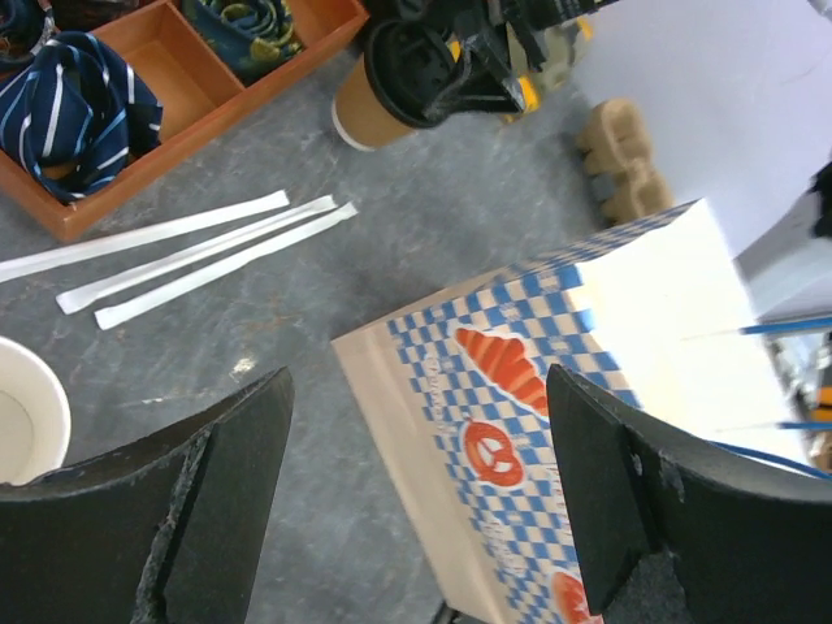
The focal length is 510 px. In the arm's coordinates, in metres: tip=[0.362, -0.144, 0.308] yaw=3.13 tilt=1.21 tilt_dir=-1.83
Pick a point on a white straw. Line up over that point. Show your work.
White straw: at (108, 317)
Spot straight below the gripper: (210, 421)
Error right in the picture ≈ -0.078 m
Error up in the picture ≈ 0.070 m
Picture right, in the arm's axes = (cos(yaw), sin(yaw)) = (cos(3.13), sin(3.13)) = (-1.000, 0.012)
Picture up, in the arm's axes = (-sin(yaw), cos(yaw)) = (-0.012, -1.000)
Move = error right × picture right + error up × picture up = -0.078 × (-1.000, 0.012) + 0.070 × (-0.012, -1.000) = (0.077, -0.071) m
Target = tip + move = (0.362, -0.144) + (0.077, -0.071) = (0.439, -0.215) m
Length of the move = √(0.077² + (-0.071)²) = 0.105 m
Lined up before the move (within 0.02 m)? 0.105 ≥ 0.02, so no
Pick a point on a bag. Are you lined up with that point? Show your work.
Bag: at (640, 306)
Spot straight below the gripper: (210, 421)
Error right in the picture ≈ 0.157 m
Error up in the picture ≈ 0.052 m
Picture right, in the arm's axes = (cos(yaw), sin(yaw)) = (cos(3.13), sin(3.13)) = (-1.000, 0.012)
Picture up, in the arm's axes = (-sin(yaw), cos(yaw)) = (-0.012, -1.000)
Move = error right × picture right + error up × picture up = 0.157 × (-1.000, 0.012) + 0.052 × (-0.012, -1.000) = (-0.158, -0.050) m
Target = tip + move = (0.362, -0.144) + (-0.158, -0.050) = (0.204, -0.194) m
Length of the move = √((-0.158)² + (-0.050)²) = 0.166 m
Lined up (within 0.02 m)? 0.166 ≥ 0.02, so no
